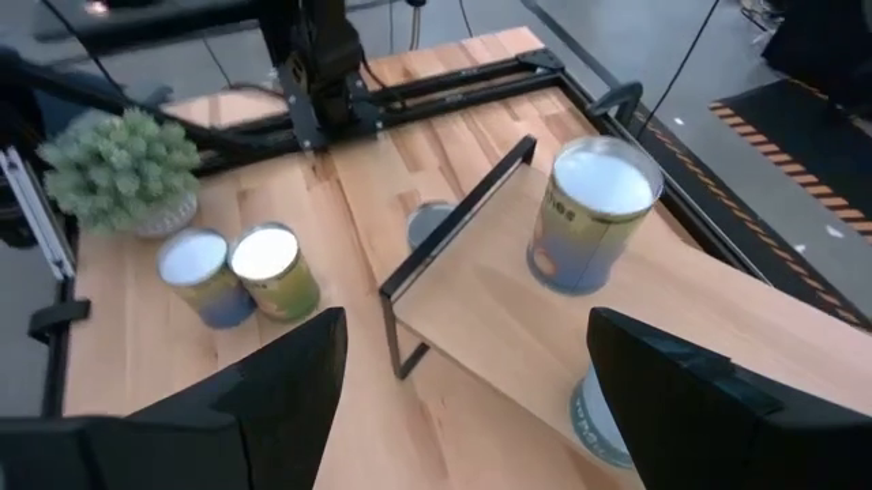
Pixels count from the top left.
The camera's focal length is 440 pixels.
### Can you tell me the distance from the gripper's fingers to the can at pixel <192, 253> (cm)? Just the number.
39.8

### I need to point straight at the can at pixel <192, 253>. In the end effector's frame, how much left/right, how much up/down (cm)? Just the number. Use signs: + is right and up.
[-24.3, -10.0]

